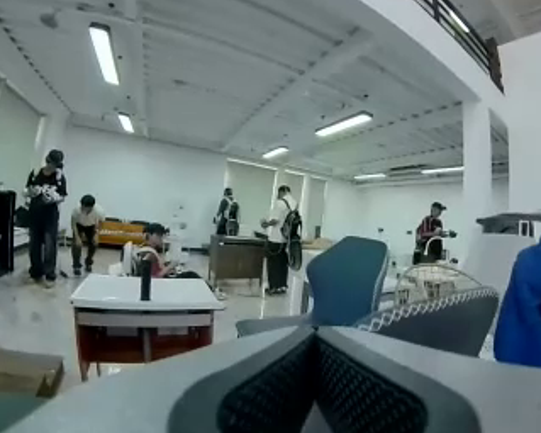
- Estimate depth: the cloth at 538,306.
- 0.15 meters
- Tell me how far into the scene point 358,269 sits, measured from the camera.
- 0.98 meters
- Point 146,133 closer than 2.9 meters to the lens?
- nope
